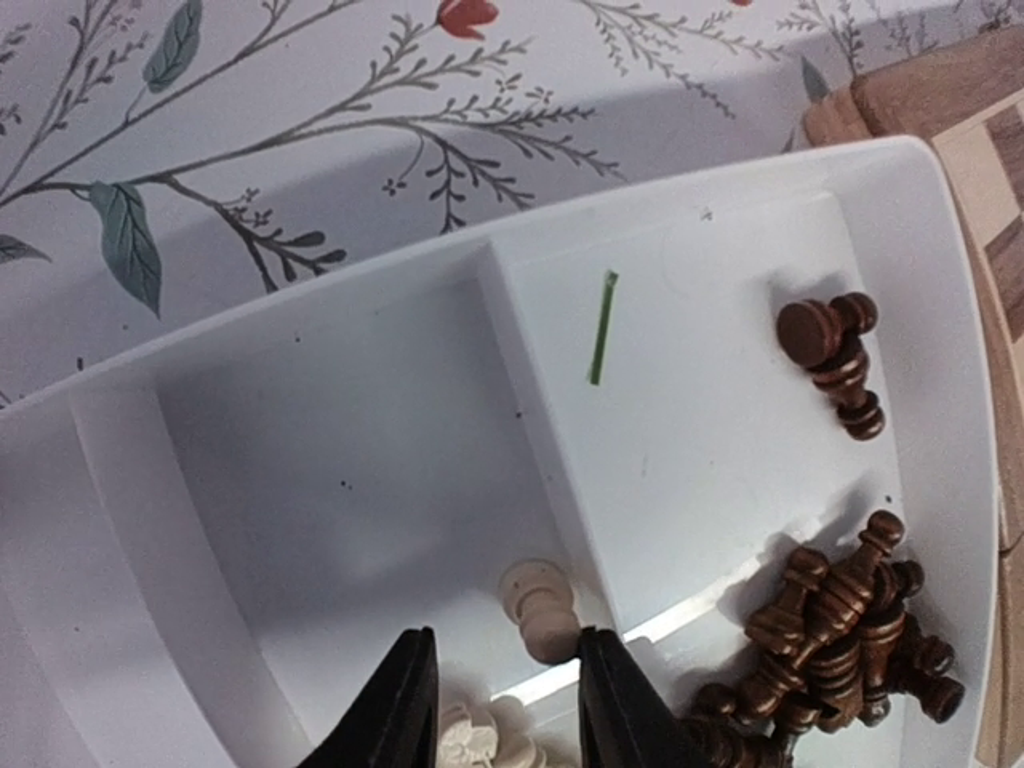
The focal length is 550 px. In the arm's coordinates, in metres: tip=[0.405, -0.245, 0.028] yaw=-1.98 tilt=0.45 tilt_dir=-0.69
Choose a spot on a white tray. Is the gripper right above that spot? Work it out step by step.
White tray: pixel (320, 448)
Where the gripper would land: (498, 610)
Offset right in the picture ≈ -0.038 m
Offset up in the picture ≈ 0.036 m
Picture right, in the arm's axes = (cos(yaw), sin(yaw)) = (cos(-1.98), sin(-1.98)) = (-0.398, -0.917)
Picture up, in the arm's axes = (-sin(yaw), cos(yaw)) = (0.917, -0.398)
Move = offset right * picture right + offset up * picture up = -0.038 * (-0.398, -0.917) + 0.036 * (0.917, -0.398) = (0.048, 0.021) m
New position = tip + move = (0.405, -0.245) + (0.048, 0.021) = (0.453, -0.224) m
Length of the move = sqrt(0.048^2 + 0.021^2) = 0.052 m
Lined up (within 0.02 m)? 0.052 >= 0.02, so no
